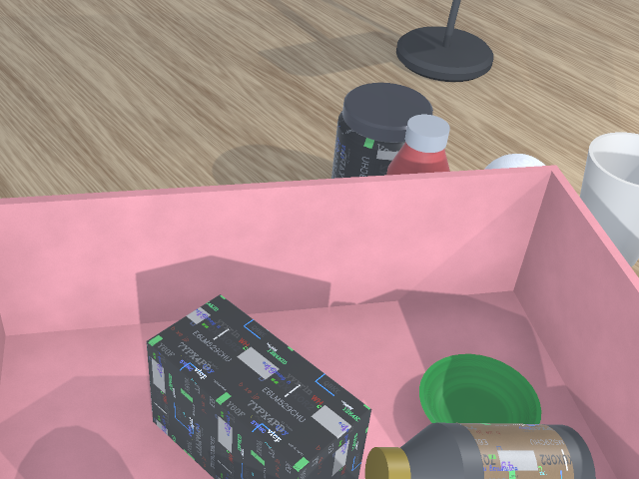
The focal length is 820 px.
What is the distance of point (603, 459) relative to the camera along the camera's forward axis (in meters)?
0.539

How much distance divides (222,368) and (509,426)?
16.9 cm

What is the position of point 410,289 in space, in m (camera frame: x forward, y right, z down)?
(0.632, 0.070, 0.039)

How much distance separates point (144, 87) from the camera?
2.817ft

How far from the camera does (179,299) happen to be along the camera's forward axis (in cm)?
58.9

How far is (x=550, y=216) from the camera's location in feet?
1.931

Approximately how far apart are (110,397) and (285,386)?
0.481 ft

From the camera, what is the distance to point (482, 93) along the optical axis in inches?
35.59

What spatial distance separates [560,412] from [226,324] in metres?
0.242

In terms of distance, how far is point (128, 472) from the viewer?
501mm

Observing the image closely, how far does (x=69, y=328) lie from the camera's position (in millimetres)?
585

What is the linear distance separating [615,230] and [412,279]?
0.565 ft

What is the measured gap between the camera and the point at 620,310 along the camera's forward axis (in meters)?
0.510

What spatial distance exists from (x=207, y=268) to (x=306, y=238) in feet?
0.239

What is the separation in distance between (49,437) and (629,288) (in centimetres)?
37.1

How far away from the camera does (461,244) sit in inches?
24.08

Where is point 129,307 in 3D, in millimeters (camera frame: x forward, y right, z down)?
(584, -136, 49)

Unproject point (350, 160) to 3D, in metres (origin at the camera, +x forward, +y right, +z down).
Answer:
(0.675, 0.026, -0.065)
